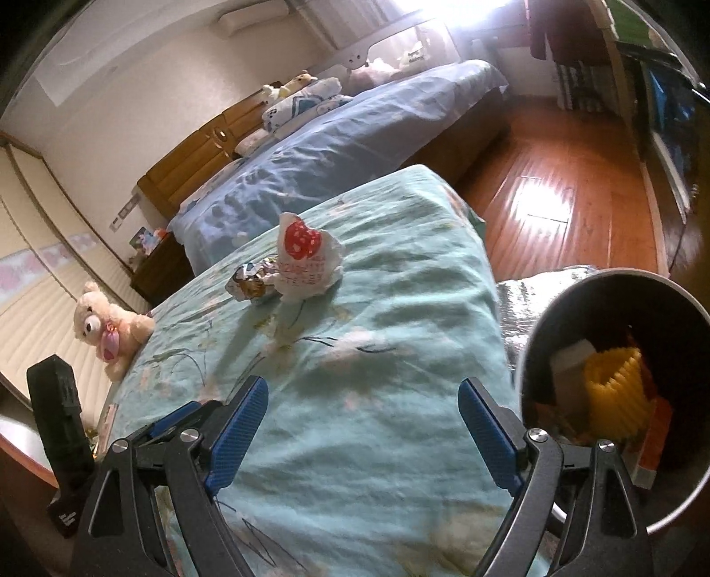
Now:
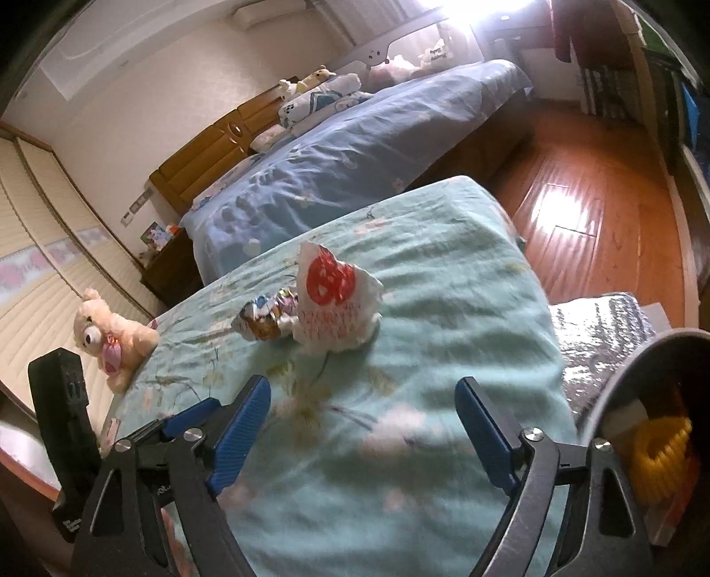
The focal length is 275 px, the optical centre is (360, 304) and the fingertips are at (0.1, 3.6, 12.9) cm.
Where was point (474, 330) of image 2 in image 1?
[412, 270]
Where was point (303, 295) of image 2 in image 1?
[281, 252]
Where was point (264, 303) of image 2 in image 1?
[252, 267]
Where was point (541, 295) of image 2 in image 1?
[471, 244]
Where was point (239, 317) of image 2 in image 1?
[231, 280]
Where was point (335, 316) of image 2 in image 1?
[306, 267]
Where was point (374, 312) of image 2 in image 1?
[337, 265]
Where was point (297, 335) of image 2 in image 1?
[278, 285]
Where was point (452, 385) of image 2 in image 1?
[394, 309]
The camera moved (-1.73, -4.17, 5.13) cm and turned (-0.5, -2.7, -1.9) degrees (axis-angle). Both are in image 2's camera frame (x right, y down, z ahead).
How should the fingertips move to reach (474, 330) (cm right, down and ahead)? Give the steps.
Match in image 1: (412, 270)
Lens distortion: small
Without the rotation = (412, 270) rotated by (0.5, 2.7, 1.9) degrees = (427, 269)
Shift in y = 269 - 330 = -61 px
Pixels from centre = 269 - 304 = -35 px
Depth = (focal length * move down - pixels from centre * move ahead) / shift = (275 * (-4.17) - (-35) * 5.13) / (-61) = (-1146.75 - (-179.55)) / (-61) = -967.2 / (-61) = 15.9 cm
Right of the camera: about 7.0 cm
Down from the camera: about 1.6 cm
From the fingertips = (right, down, depth) - fingertips = (7.0, 1.6, 15.9) - (0.1, 3.6, 12.9) = (6.9, -2.0, 3.0) cm
Would the fingertips close on that exact spot? no
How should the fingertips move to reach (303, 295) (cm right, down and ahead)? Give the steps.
Match in image 1: (281, 252)
Lens distortion: too large to triangulate
Estimated depth: about 16.9 cm
Right of the camera = (x - centre x) * depth / focal length = (303 - 360) * 16.9 / 275 = -3.5 cm
Down from the camera = (y - centre y) * depth / focal length = (295 - 304) * 16.9 / 275 = -0.6 cm
From the fingertips = (right, down, depth) - fingertips = (-3.5, -0.6, 16.9) - (0.1, 3.6, 12.9) = (-3.6, -4.2, 4.0) cm
Would the fingertips close on that exact spot? no
